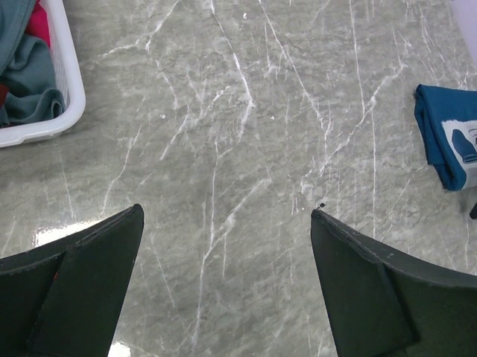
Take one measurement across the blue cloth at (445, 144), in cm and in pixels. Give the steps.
Actual size ≈ 21.4 cm
Edge pixels: (445, 88), (445, 188)
Apparent size = 188 − 88 = 100 px
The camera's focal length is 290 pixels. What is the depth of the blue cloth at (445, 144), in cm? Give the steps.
Distance from the camera = focal length × actual size ÷ apparent size = 290 × 21.4 ÷ 100 = 62.1 cm
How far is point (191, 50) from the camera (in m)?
0.469
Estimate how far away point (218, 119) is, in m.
0.454
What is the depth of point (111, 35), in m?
0.432
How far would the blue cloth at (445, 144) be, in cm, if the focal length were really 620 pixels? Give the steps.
Distance from the camera = focal length × actual size ÷ apparent size = 620 × 21.4 ÷ 100 = 132.7 cm
